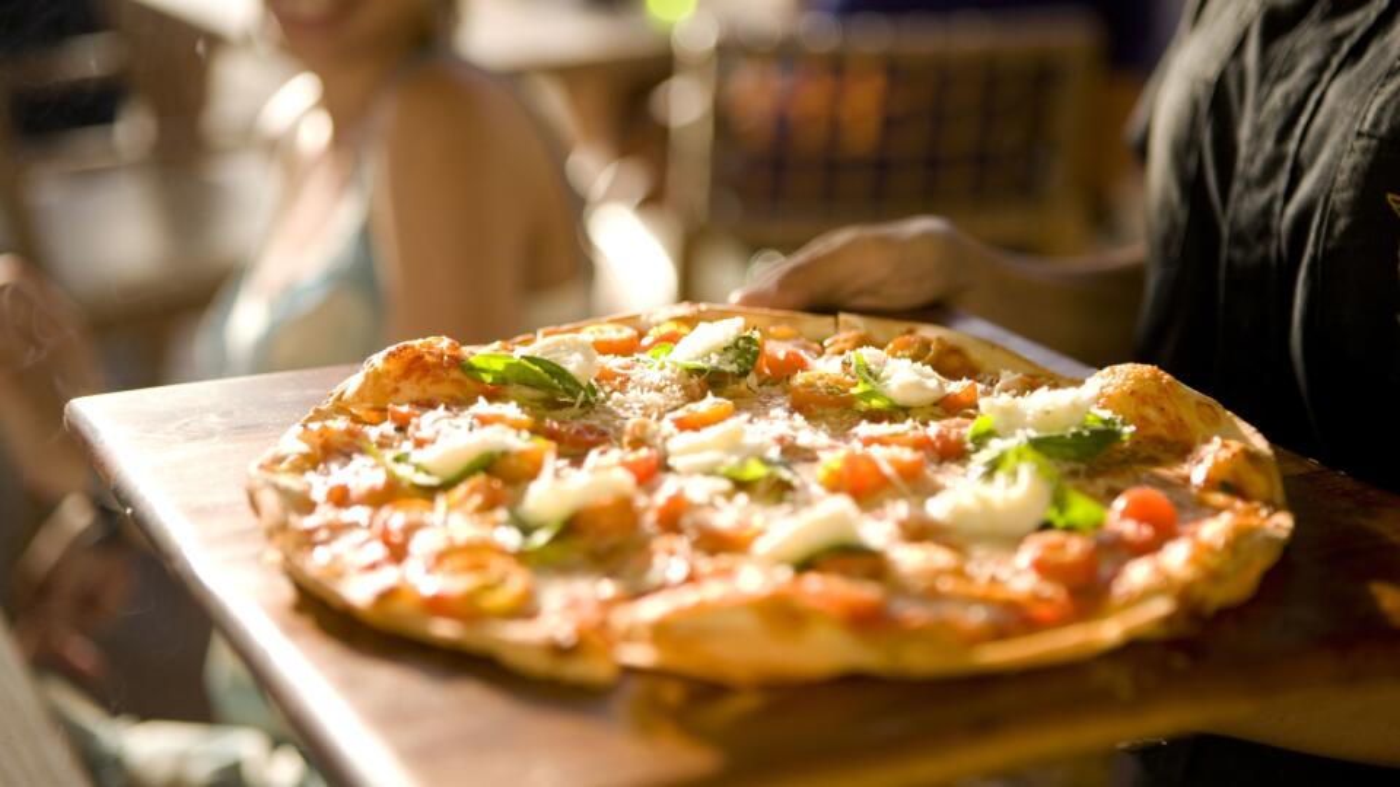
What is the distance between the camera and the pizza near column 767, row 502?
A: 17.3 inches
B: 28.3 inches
B

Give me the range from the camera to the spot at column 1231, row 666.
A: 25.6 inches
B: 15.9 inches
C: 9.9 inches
A

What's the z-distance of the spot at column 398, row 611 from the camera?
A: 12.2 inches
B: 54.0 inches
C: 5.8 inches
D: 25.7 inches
D

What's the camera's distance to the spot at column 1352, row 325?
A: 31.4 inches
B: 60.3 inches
A

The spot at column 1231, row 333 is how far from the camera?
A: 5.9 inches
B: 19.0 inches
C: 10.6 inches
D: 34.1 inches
D

